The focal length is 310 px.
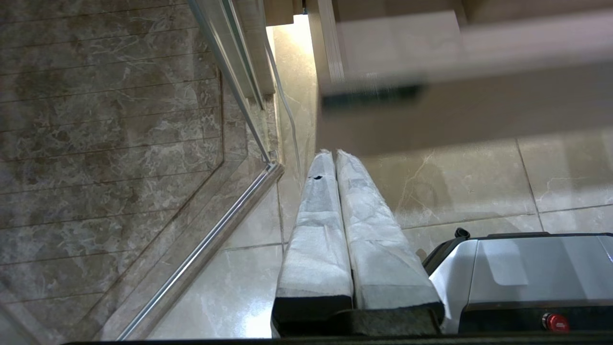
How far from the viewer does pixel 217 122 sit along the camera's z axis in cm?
75.8

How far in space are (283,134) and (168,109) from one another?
29.2 centimetres

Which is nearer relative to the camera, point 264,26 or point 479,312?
point 479,312

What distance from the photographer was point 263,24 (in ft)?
1.662

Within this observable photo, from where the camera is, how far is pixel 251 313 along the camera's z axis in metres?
0.655

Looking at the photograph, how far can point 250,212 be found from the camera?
71.1 centimetres

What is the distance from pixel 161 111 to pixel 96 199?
252mm

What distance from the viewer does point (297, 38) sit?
2.700 ft

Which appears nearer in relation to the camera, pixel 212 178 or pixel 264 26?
pixel 264 26

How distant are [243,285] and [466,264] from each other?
443mm

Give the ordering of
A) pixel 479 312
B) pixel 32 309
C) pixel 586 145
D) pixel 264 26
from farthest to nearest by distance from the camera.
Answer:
pixel 586 145
pixel 32 309
pixel 264 26
pixel 479 312

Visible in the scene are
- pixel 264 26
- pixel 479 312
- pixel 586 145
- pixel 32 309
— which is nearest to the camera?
pixel 479 312

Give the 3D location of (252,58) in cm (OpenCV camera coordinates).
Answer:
(-9.8, -22.7, 58.0)

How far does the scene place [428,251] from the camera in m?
0.683

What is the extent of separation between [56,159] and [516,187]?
3.555ft

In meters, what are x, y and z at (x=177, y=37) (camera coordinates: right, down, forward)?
(-0.334, -0.374, 0.815)

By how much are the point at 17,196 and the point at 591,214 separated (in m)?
1.310

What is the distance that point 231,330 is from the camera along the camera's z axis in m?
0.647

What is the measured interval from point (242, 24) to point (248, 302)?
53.7 cm

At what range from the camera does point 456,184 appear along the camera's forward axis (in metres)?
0.720

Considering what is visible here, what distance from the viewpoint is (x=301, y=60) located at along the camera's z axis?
0.807 metres

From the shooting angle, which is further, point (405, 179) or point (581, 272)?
point (405, 179)

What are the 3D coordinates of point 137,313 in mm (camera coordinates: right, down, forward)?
(-334, 269, 623)
